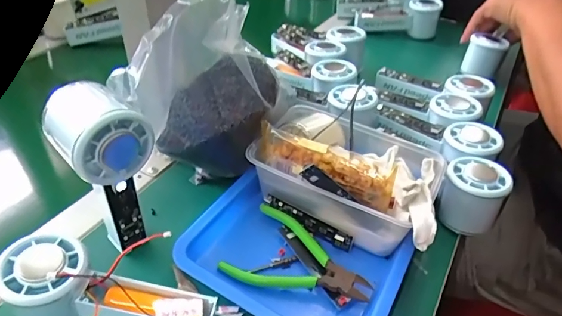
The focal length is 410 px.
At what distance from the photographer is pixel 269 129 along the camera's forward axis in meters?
0.371

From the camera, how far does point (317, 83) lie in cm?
51.7

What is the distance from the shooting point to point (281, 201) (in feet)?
1.279

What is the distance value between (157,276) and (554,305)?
56.1 cm

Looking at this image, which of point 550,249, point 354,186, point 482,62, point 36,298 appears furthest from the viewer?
point 482,62

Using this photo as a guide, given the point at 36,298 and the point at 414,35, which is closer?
the point at 36,298

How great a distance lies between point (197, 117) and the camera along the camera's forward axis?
1.183ft

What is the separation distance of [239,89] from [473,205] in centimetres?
23.8

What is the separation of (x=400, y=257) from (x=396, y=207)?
0.046 meters

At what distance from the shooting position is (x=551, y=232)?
1.959 ft

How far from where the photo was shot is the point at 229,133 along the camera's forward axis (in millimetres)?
366

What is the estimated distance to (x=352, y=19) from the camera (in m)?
0.786

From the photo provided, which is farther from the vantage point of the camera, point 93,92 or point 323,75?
point 323,75

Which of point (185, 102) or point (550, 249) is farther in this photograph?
point (550, 249)

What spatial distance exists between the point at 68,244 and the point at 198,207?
0.137m

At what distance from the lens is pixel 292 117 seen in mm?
436

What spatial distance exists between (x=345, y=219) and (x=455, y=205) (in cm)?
11.2

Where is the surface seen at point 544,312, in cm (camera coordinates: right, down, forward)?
(39.0, 22.9, 60.5)

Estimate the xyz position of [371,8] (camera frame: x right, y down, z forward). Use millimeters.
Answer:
(166, -273, 747)

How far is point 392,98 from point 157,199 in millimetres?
307

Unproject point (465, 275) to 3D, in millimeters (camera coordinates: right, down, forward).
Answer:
(262, 167, 584)

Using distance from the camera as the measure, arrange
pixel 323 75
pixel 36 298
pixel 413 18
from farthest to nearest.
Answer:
pixel 413 18 > pixel 323 75 > pixel 36 298

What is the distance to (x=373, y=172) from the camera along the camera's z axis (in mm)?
334
